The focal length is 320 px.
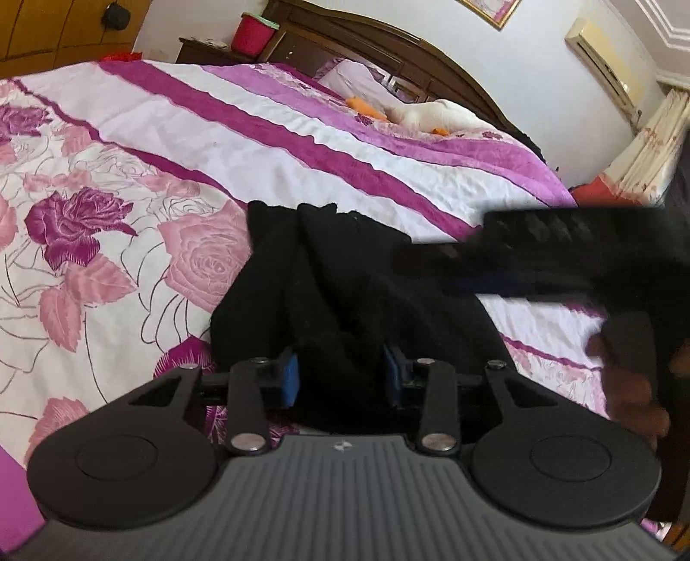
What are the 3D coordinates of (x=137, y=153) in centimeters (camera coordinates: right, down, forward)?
(-21.5, -12.2, 26.7)

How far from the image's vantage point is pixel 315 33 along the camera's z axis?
5.253ft

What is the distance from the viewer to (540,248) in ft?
0.329

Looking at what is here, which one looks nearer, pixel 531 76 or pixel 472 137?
pixel 472 137

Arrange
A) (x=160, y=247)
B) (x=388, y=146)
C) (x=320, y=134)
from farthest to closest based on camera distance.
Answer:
(x=388, y=146), (x=320, y=134), (x=160, y=247)

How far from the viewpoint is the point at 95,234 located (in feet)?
0.535

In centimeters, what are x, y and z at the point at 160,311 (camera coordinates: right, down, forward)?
(-10.0, 2.2, 15.5)

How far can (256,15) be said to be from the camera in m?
1.552

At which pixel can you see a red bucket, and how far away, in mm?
[252,32], 1455 mm

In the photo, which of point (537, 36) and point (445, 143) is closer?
point (445, 143)

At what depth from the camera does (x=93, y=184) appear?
20.1 centimetres

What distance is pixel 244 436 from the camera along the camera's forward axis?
0.061m

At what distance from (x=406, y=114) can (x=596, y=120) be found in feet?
5.813

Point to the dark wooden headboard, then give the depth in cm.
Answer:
(388, 43), 164.4 cm

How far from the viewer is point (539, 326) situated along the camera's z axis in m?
0.449

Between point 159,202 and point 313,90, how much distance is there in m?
1.398

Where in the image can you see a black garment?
(345, 276)

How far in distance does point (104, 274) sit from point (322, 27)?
2.087 metres

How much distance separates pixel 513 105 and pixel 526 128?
0.666ft

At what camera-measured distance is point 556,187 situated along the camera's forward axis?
957mm
